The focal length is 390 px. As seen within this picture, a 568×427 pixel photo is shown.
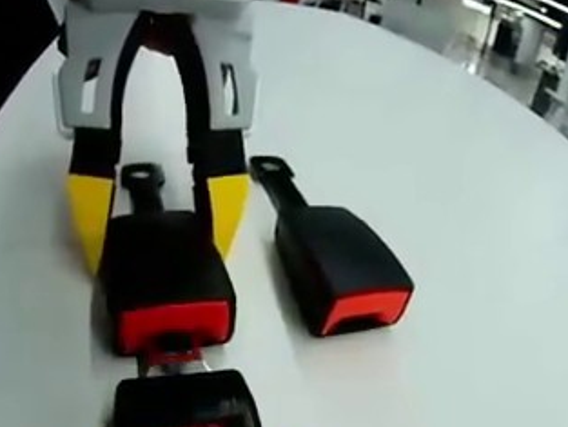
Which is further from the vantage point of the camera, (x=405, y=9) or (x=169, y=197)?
(x=405, y=9)

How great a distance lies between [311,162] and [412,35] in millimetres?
1375

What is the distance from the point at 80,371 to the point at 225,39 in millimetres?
167

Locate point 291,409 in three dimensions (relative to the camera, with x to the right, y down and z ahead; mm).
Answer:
(7, 80, 145)

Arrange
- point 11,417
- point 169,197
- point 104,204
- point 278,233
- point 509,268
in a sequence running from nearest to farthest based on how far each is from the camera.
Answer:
point 11,417, point 104,204, point 278,233, point 169,197, point 509,268

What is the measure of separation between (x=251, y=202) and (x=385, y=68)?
57.7 centimetres

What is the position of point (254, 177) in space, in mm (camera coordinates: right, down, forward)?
(-20, -26, 276)

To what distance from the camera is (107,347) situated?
0.479 ft

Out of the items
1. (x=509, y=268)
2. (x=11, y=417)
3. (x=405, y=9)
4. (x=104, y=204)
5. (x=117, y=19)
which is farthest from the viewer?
(x=405, y=9)

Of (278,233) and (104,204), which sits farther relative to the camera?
(278,233)

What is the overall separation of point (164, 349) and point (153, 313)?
1.6 centimetres

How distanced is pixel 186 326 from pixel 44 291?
0.264 feet

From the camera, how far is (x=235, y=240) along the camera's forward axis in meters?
0.219

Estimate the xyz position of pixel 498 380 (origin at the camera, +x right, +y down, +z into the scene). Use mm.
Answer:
(130, 86, 181)

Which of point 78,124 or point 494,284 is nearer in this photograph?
point 78,124

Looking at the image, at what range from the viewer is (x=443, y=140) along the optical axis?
1.467 feet

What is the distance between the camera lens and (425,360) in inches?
7.17

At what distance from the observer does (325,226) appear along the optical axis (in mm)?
204

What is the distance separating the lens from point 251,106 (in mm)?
188

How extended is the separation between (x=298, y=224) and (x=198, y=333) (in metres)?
0.081

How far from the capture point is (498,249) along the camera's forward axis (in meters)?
0.286

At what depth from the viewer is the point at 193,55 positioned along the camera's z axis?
0.175 m

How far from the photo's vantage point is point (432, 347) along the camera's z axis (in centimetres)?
19.0
